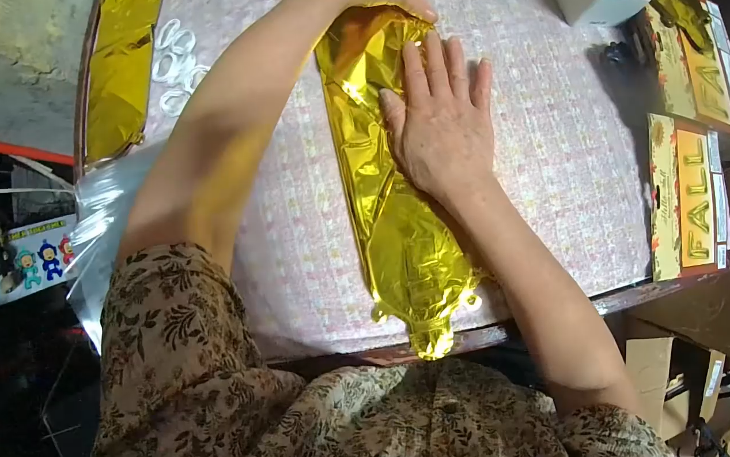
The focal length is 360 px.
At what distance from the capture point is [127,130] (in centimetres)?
36.3

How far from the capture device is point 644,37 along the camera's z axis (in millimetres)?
292

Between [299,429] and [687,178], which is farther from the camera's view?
[687,178]

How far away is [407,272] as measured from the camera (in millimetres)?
341

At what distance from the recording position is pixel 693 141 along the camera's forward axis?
0.29m

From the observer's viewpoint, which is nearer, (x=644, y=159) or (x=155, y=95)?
(x=644, y=159)

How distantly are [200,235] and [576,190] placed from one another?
1.148 feet

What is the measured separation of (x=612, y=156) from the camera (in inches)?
12.74

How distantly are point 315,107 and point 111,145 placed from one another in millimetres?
277

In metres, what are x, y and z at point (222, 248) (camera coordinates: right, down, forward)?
(-0.095, 0.011, 0.222)

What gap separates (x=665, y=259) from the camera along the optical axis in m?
0.30

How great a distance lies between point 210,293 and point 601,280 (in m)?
0.37

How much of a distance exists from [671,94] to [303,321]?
48.0 centimetres

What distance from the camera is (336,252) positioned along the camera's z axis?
13.60 inches

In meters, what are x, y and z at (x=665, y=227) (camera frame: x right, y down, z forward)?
(0.348, -0.012, 0.306)

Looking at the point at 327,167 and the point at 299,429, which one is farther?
the point at 327,167

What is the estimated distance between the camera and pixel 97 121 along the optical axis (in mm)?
373

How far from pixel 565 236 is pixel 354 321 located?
0.769 feet

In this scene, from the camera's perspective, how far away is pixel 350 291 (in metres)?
0.34

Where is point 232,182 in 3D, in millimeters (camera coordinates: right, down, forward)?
(-85, -30, 215)

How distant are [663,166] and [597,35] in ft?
0.59
